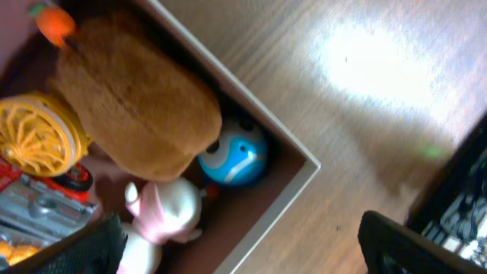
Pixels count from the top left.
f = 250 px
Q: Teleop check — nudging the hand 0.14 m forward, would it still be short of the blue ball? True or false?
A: False.
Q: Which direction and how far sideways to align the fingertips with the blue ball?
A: 0.008 m left.
